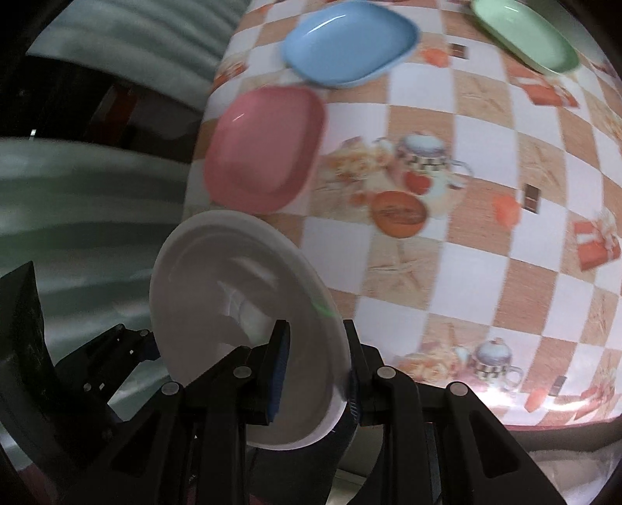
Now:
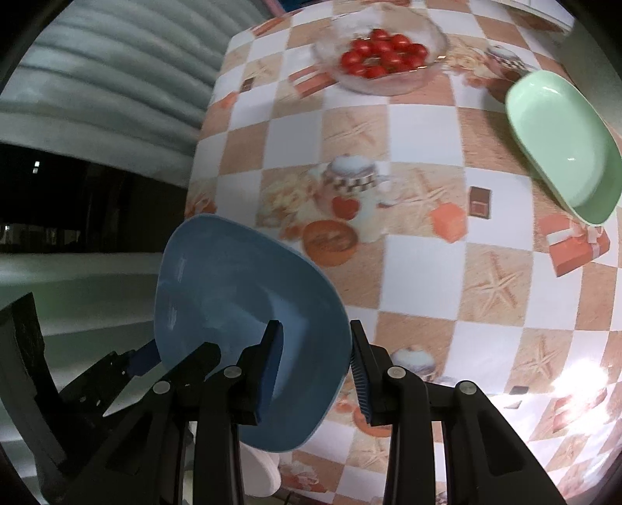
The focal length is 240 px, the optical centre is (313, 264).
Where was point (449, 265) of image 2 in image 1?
[440, 79]
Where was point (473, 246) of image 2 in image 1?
[457, 71]
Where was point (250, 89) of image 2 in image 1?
[284, 3]
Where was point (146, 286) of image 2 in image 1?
[152, 187]
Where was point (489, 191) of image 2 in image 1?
[464, 47]
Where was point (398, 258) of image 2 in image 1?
[400, 74]
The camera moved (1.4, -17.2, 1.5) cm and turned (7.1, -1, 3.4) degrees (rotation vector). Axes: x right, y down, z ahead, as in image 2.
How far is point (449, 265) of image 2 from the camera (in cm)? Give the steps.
Same point in image 1: (440, 79)
Lens distortion: too large to triangulate
Depth: about 16.5 cm
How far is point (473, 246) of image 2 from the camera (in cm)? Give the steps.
Same point in image 1: (457, 71)
Lens distortion: too large to triangulate
Depth: about 15.7 cm
